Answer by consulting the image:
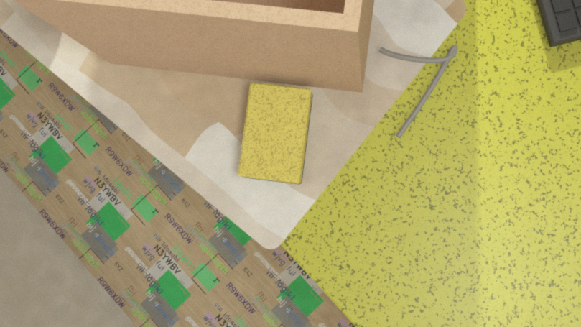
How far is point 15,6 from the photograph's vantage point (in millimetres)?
769

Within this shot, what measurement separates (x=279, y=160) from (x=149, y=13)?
0.22m

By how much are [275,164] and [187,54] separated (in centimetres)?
13.2

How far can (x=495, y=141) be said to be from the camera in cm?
70.1

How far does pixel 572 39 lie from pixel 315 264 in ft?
1.07

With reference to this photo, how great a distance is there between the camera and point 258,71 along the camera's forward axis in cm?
68.7

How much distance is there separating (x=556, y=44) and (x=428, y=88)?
127 mm

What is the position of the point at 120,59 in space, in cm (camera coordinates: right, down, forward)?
(-16.8, -10.3, 72.1)

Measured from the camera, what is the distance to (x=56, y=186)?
4.543 ft

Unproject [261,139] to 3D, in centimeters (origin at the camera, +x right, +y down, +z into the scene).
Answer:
(-2.8, -2.3, 69.9)

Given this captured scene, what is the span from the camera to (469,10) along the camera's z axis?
71.6cm

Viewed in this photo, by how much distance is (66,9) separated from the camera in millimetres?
553

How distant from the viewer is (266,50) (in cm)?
59.7

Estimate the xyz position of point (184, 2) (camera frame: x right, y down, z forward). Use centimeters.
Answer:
(-7.6, -11.4, 51.8)

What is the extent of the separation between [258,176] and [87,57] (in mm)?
225

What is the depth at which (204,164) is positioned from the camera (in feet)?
2.40

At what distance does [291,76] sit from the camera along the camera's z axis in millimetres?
689

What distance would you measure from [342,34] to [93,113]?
3.170 ft
